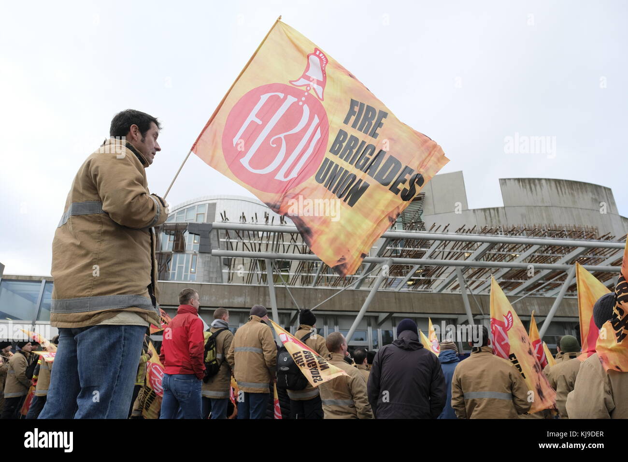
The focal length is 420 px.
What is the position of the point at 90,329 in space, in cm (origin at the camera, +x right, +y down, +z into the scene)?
(-111, 49, 210)

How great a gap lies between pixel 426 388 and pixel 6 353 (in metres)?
12.3

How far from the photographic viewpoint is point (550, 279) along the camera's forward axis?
17.2m

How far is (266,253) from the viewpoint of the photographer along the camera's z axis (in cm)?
1292

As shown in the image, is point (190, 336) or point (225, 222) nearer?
point (190, 336)

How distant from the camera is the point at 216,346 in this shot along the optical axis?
665 cm

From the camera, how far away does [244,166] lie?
534 centimetres

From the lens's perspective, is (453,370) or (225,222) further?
(225,222)

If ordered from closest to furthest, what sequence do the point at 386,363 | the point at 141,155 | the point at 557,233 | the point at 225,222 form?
the point at 141,155 < the point at 386,363 < the point at 225,222 < the point at 557,233

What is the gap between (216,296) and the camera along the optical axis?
15.4m

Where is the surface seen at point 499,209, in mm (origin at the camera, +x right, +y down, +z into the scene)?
(10415, -1205, 23766)

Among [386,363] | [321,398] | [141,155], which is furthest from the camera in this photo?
[321,398]

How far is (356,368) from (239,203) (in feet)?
86.2

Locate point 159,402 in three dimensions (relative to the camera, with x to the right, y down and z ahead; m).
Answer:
(-2.86, 3.16, 7.82)

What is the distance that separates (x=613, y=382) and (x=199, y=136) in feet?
15.5

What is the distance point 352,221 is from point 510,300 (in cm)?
1517

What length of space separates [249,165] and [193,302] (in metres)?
1.98

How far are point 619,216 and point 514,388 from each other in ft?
87.4

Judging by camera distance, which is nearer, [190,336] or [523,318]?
[190,336]

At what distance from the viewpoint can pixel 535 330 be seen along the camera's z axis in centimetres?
898

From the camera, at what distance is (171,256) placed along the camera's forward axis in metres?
16.8

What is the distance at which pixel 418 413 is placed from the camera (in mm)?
4402

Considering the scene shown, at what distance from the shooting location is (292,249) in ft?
54.2
